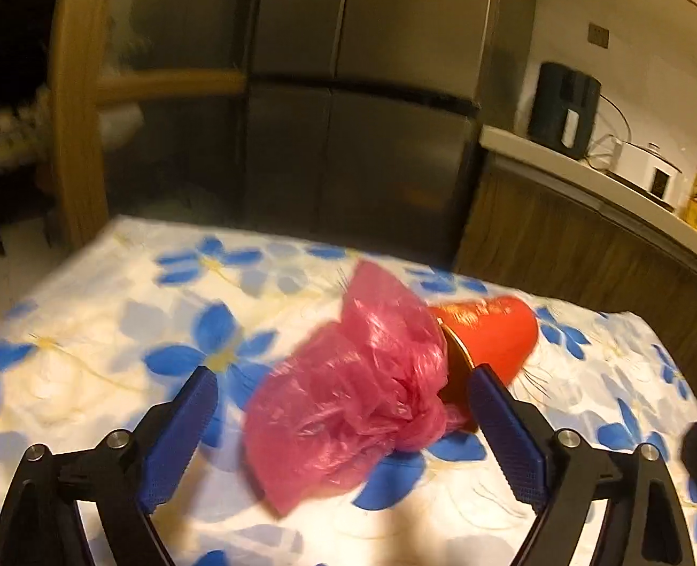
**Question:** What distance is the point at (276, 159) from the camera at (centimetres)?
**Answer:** The point at (276, 159) sits about 93.9 centimetres away.

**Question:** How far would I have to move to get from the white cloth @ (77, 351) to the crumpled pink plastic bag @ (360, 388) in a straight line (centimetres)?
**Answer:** It comes to 19.2 centimetres.

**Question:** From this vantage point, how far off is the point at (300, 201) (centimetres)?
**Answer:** 94.9 centimetres from the camera.

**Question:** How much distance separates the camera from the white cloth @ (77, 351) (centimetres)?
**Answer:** It's 16.4 centimetres away.

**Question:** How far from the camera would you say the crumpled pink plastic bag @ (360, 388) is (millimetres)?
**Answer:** The camera is 129 millimetres from the crumpled pink plastic bag @ (360, 388).

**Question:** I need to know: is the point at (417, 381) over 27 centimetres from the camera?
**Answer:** No.

